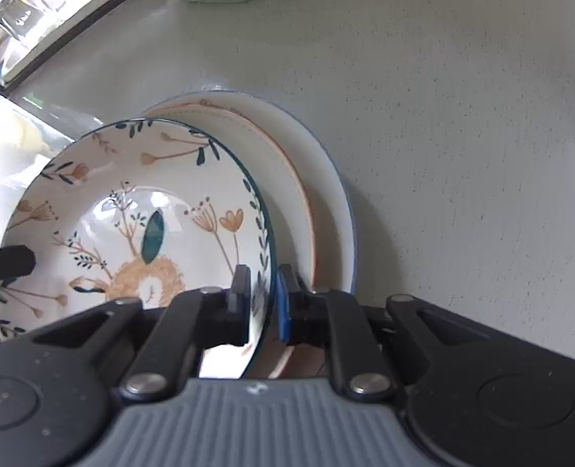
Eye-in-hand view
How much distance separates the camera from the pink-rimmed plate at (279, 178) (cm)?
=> 16.5 cm
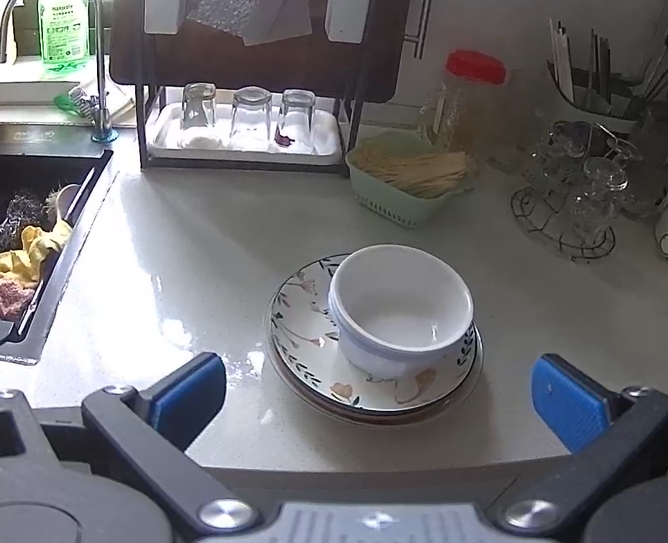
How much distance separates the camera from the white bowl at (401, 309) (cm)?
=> 48.5 cm
